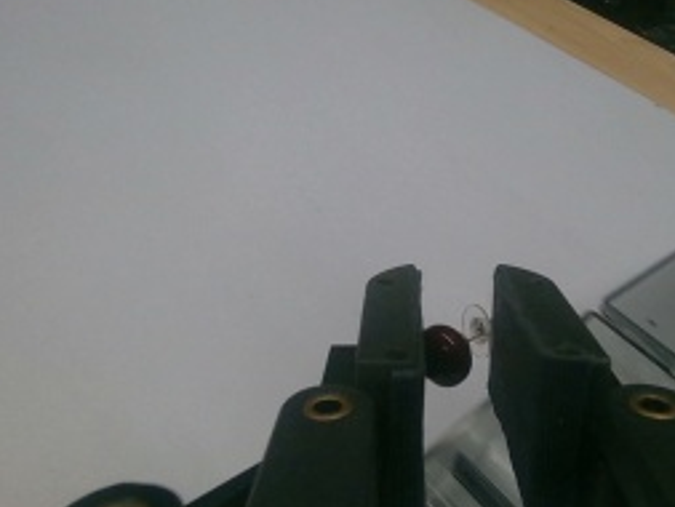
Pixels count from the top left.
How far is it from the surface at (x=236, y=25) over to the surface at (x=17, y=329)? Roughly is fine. approximately 25 cm
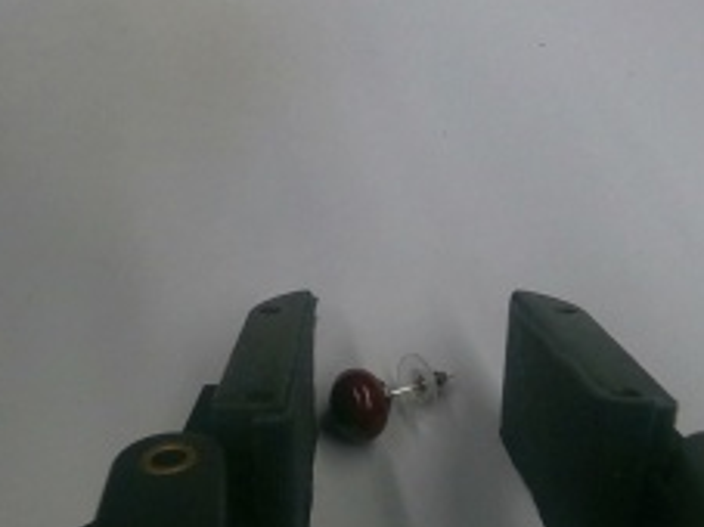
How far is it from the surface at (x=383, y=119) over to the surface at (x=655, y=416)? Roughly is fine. approximately 10 cm
